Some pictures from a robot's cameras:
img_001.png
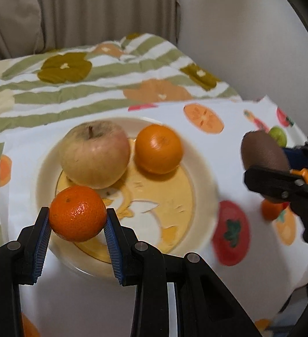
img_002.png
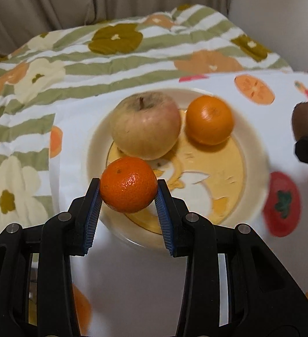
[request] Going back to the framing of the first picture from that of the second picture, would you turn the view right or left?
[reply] Right
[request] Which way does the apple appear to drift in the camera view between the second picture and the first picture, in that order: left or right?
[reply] Left
